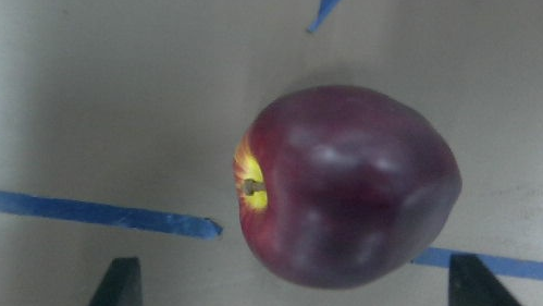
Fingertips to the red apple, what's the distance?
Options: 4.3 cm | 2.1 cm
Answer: 4.3 cm
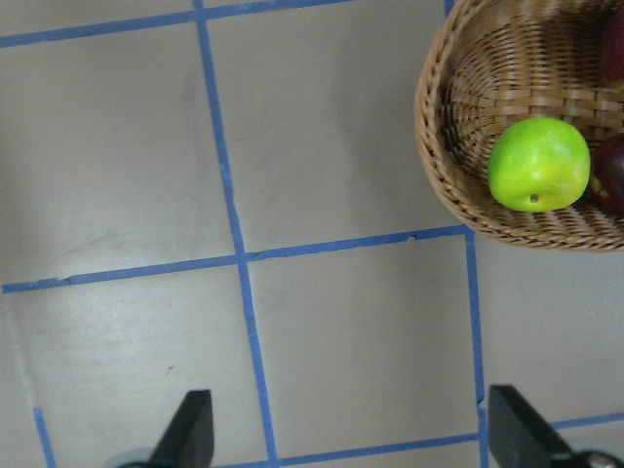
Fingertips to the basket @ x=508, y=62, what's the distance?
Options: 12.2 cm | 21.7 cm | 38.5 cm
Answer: 38.5 cm
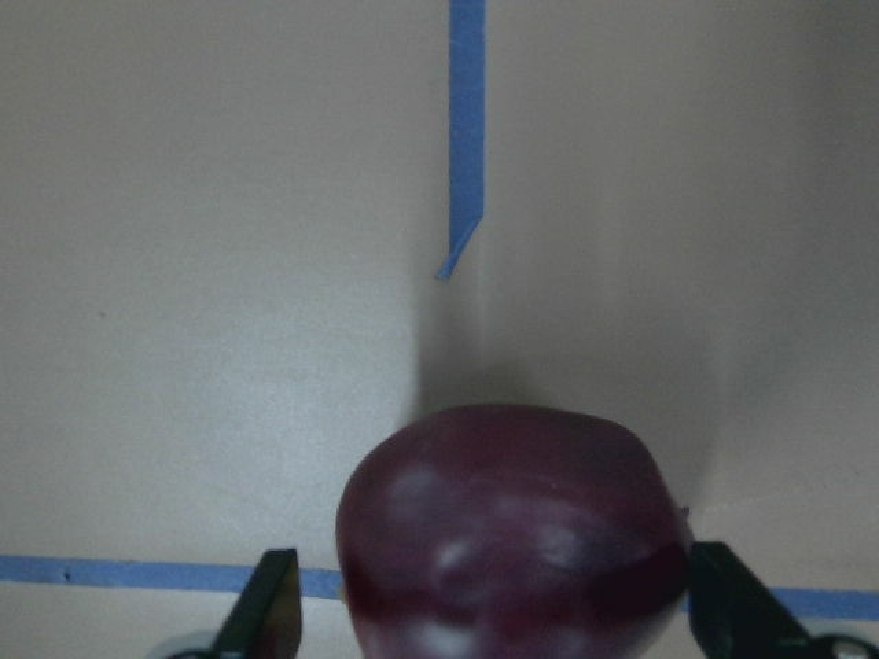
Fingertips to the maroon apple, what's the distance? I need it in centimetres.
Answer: 2.5 cm
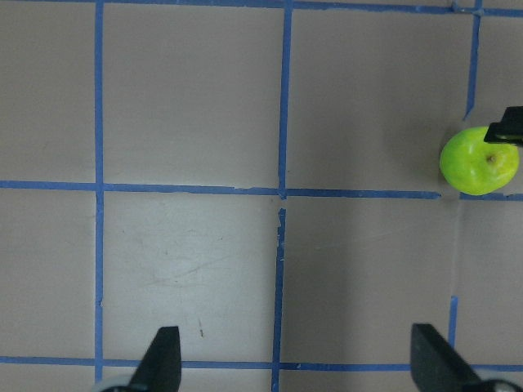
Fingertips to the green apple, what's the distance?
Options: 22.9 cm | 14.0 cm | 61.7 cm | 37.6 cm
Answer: 37.6 cm
